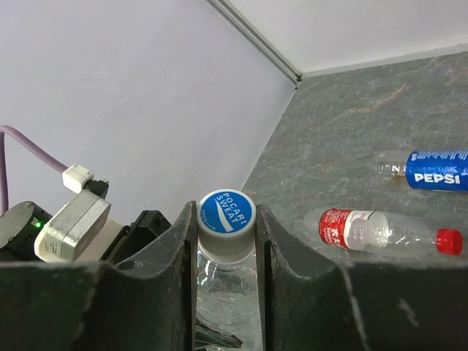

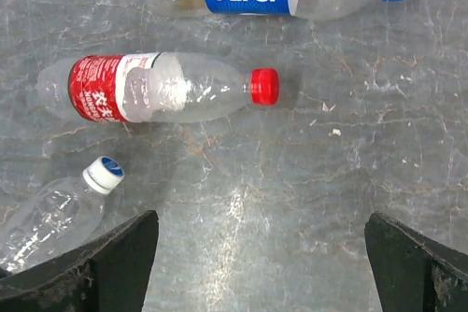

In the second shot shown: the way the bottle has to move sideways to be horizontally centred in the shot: right.
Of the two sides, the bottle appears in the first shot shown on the right.
